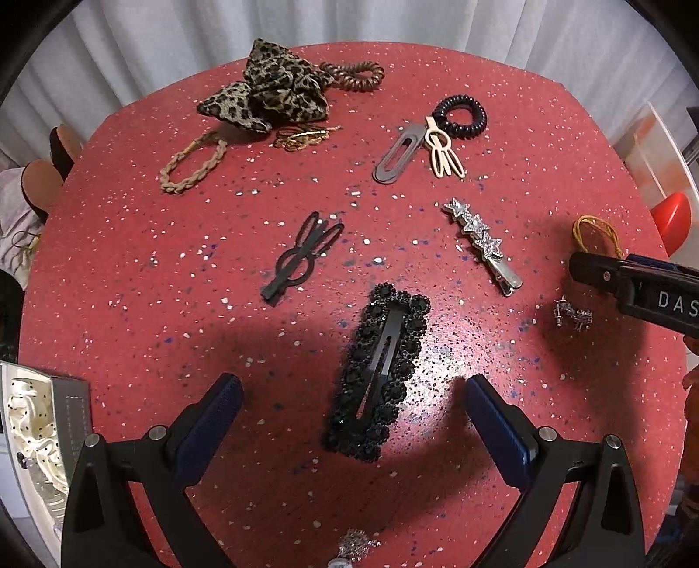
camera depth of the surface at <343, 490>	4.1 inches
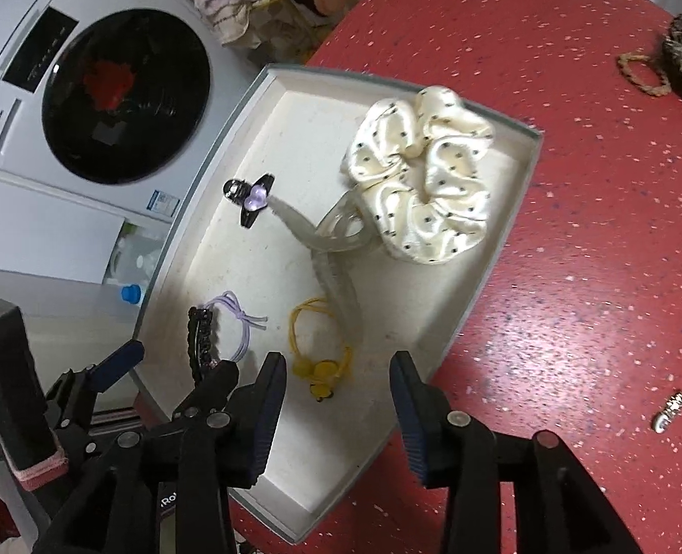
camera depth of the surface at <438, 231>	6.3 inches
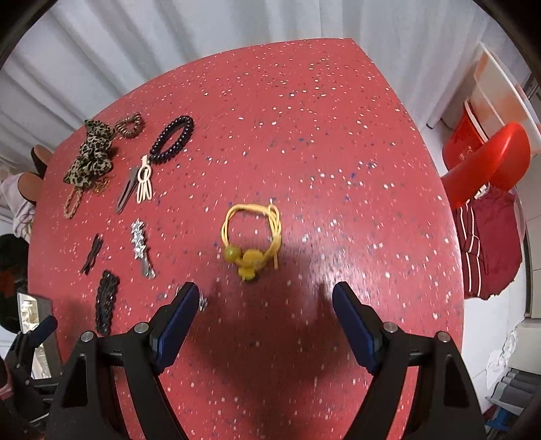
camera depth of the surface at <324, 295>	5.7 inches
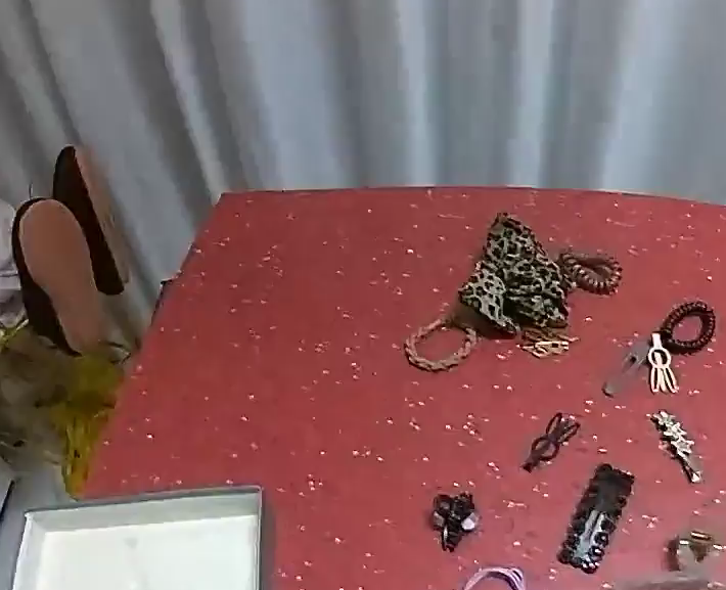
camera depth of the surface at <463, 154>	36.0 inches
